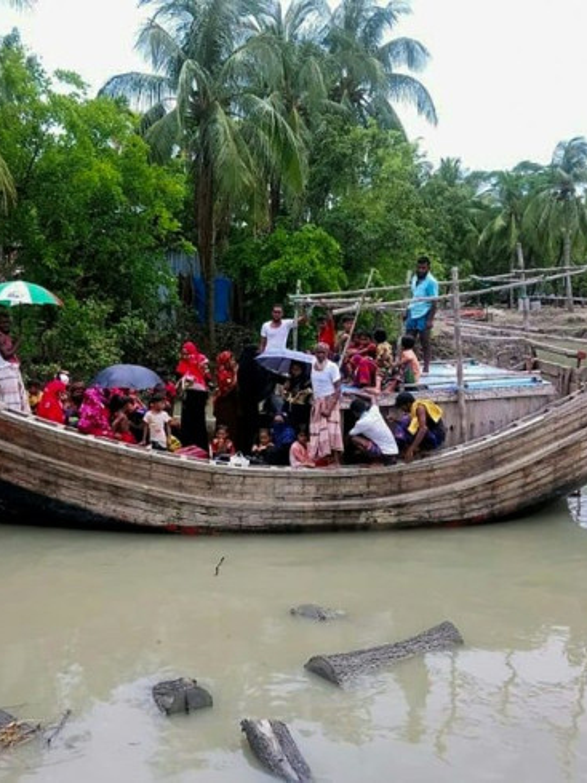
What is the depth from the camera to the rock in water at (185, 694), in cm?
482.0
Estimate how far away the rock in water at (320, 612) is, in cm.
619.7
